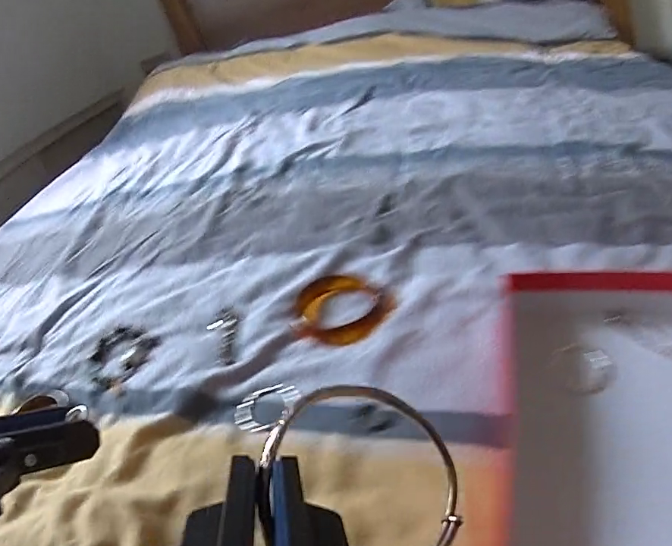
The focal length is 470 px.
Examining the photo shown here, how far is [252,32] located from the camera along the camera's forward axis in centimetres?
174.1

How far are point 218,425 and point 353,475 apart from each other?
0.343 ft

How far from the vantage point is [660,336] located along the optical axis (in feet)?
0.89

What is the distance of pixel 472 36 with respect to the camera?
1.27 metres

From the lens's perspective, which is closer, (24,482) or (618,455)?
(618,455)

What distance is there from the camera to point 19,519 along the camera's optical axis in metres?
0.24

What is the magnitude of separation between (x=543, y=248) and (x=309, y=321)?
0.21 m

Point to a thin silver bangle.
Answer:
[412, 428]

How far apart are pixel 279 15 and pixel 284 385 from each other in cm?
177.3

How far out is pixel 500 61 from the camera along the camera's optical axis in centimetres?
103.7

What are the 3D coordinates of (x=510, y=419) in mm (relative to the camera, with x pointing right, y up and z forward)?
(106, -82, 253)

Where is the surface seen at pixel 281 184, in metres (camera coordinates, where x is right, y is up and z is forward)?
(-0.072, 0.121, 0.623)

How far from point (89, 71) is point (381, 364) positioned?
7.225 feet

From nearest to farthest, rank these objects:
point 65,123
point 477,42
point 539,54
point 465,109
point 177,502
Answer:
1. point 177,502
2. point 465,109
3. point 539,54
4. point 477,42
5. point 65,123

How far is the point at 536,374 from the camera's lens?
0.28 meters

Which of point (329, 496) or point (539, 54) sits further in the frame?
point (539, 54)

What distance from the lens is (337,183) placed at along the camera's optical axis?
23.29 inches

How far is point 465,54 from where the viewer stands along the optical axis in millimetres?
1148
